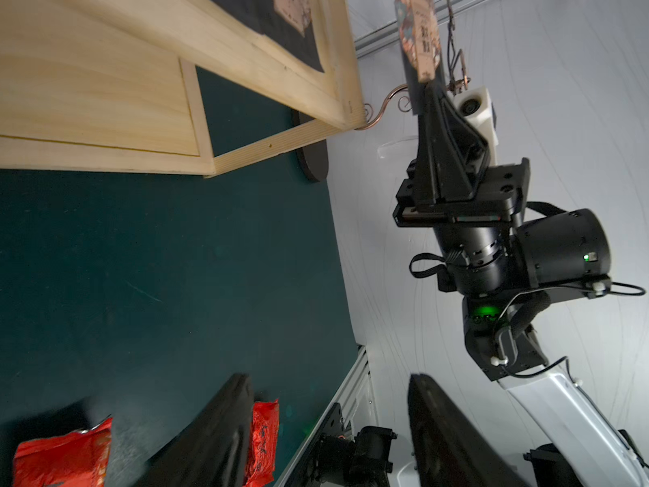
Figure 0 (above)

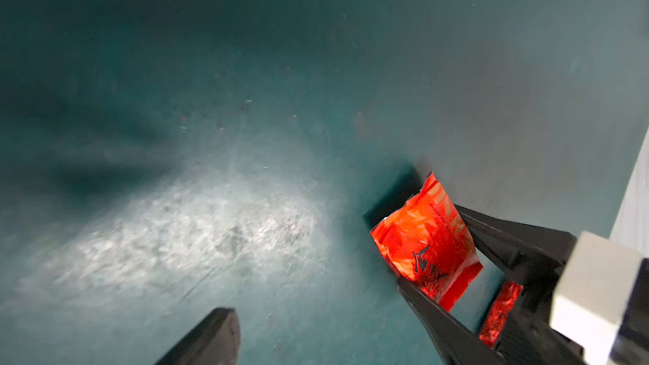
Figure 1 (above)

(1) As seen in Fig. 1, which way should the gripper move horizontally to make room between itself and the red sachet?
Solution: left
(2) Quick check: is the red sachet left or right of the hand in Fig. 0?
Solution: left
